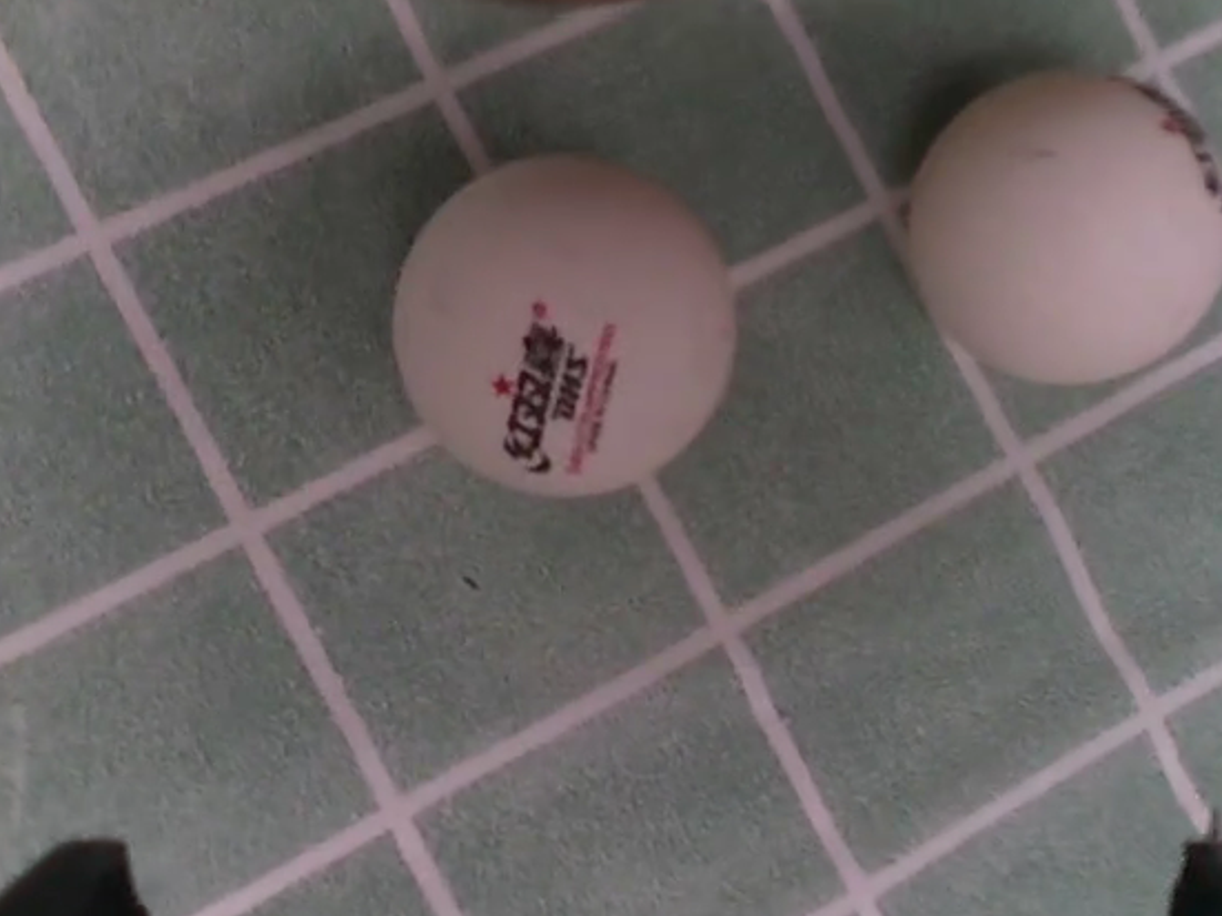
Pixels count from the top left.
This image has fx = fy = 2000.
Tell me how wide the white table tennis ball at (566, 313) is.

3.9 cm

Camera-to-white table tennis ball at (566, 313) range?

21.5 cm

